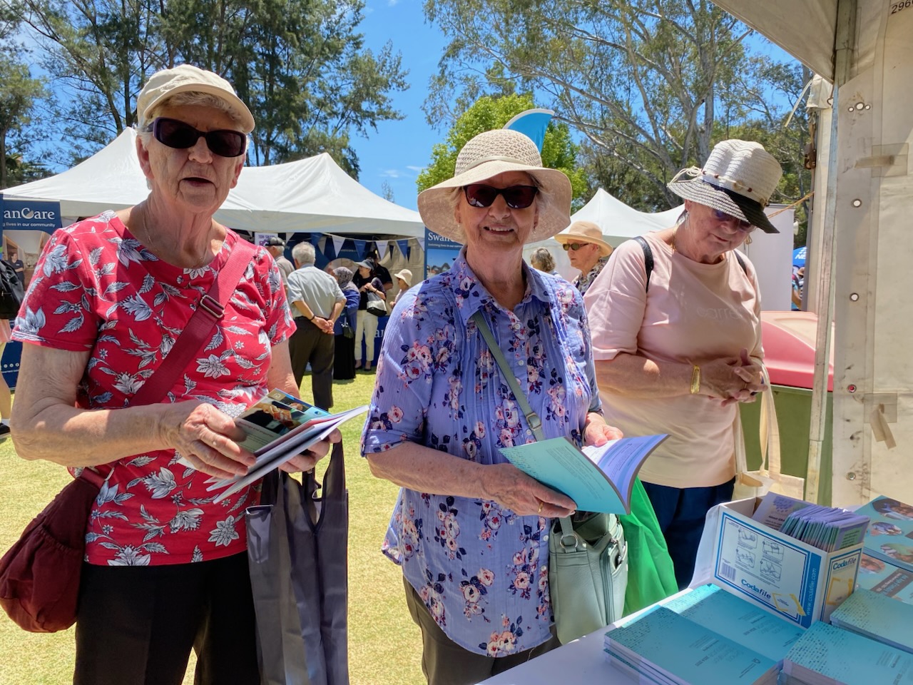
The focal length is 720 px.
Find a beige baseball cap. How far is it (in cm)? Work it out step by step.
Position in the image: (190, 84)
Opposite edges: (143, 87), (247, 106)
Size in the image = √((247 - 143)² + (106 - 87)²) = 106 px
Real size ≈ 19.8 cm
Depth = focal length × real size / size in the image = 720 × 19.8 / 106 = 134.5 cm
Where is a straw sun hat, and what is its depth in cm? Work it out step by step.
Position in the image: (489, 165)
Opposite edges: (420, 193), (568, 180)
Size in the image = √((568 - 420)² + (193 - 180)²) = 149 px
Real size ≈ 32.0 cm
Depth = focal length × real size / size in the image = 720 × 32.0 / 149 = 154.6 cm
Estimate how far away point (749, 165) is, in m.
1.910
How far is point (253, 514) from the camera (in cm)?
138.3
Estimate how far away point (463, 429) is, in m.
1.389
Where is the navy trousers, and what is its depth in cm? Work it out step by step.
Position in the image: (685, 521)
Opposite edges: (678, 588), (690, 488)
Size in the image = √((690 - 678)² + (588 - 488)²) = 101 px
Real size ≈ 28.8 cm
Depth = focal length × real size / size in the image = 720 × 28.8 / 101 = 205.3 cm
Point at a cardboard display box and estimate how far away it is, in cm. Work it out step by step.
Position in the image: (773, 566)
Opposite edges: (702, 537), (848, 596)
Size in the image = √((848 - 702)² + (596 - 537)²) = 157 px
Real size ≈ 26.9 cm
Depth = focal length × real size / size in the image = 720 × 26.9 / 157 = 123.4 cm
